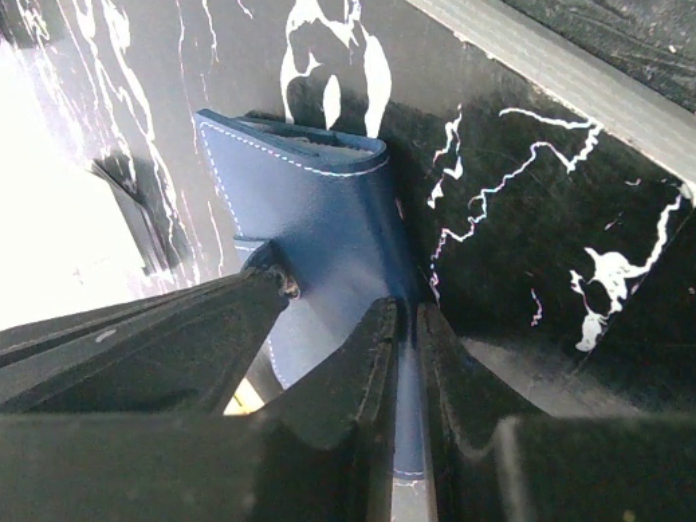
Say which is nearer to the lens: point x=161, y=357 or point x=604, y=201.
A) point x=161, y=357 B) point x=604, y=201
B)
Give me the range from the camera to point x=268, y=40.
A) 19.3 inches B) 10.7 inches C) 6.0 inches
C)
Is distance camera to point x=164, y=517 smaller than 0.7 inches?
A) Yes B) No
B)
